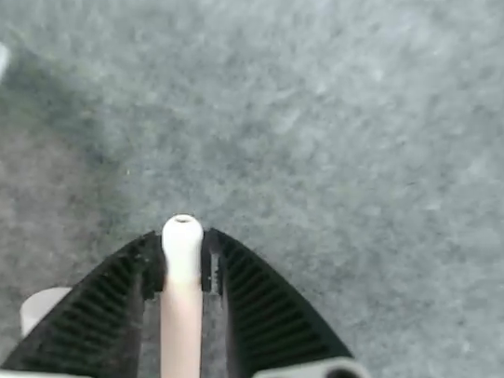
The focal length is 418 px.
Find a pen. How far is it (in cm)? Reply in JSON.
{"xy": [181, 287], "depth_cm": 12.5}
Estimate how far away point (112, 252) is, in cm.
13.2
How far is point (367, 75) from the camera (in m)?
0.115
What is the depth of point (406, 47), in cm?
11.2
